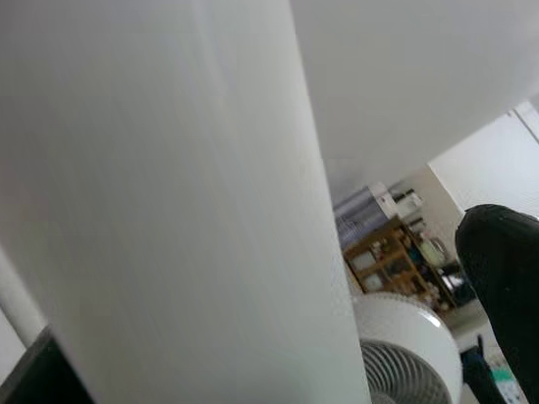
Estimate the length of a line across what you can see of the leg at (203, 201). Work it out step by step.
Physical size ≈ 5.3 cm
Endpoints: (0, 242), (325, 177)
Size in pixels = sqrt((325 - 0)^2 + (242 - 177)^2) = 331 px
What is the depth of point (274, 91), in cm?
6.4
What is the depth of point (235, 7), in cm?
5.6
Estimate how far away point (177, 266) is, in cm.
5.8
